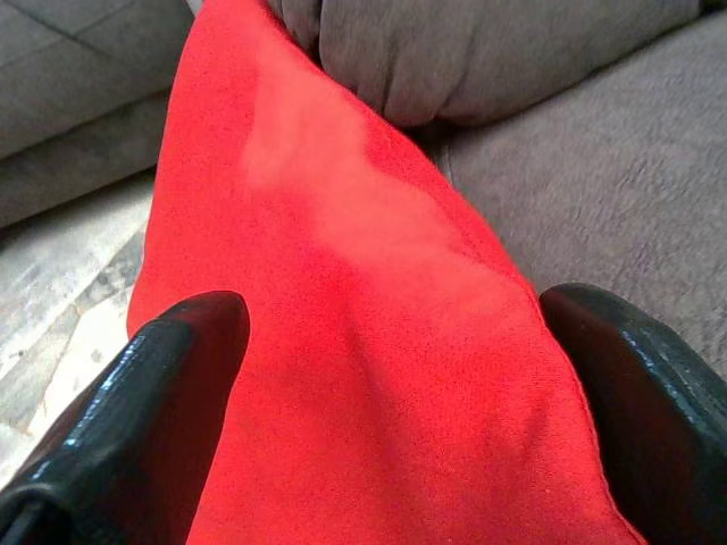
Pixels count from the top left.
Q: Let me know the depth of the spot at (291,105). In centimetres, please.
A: 17.4 cm
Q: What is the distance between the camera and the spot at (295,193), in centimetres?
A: 15.9 cm
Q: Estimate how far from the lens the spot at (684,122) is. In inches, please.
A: 6.2 in
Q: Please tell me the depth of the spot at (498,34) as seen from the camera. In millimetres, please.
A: 169 mm
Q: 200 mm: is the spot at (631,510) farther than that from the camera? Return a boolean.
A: False
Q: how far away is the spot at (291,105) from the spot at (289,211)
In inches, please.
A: 1.8 in
